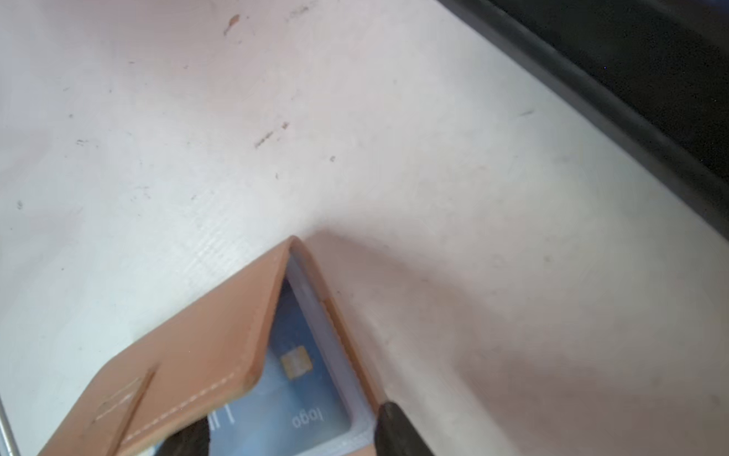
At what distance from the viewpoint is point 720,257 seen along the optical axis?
0.401ft

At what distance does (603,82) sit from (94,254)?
0.21 m

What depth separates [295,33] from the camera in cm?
15.2

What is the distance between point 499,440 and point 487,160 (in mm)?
84

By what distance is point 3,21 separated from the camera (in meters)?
0.20

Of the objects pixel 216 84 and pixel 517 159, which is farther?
pixel 216 84

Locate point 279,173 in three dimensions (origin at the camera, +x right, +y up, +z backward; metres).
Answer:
(-0.036, 0.021, -0.150)

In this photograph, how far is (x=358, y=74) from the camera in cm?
14.5

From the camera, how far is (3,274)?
18.7 cm

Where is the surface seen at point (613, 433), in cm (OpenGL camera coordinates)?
(6.9, -5.5, -12.5)

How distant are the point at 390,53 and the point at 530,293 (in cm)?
9.2

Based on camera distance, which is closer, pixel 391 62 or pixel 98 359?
pixel 391 62

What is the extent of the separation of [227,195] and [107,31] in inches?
4.72

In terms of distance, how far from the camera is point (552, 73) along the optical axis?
105 mm

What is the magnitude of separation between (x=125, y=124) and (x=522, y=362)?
19.6 cm

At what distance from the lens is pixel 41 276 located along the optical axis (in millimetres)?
179

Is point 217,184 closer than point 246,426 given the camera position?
No

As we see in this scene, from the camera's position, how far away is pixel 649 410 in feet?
0.41

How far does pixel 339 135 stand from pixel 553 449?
11.8cm

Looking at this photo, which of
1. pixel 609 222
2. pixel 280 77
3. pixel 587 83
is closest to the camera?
pixel 587 83

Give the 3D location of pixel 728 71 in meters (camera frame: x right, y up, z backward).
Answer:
(0.070, 0.029, -0.087)

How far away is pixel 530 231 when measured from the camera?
0.430 feet

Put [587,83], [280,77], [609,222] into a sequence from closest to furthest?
[587,83], [609,222], [280,77]
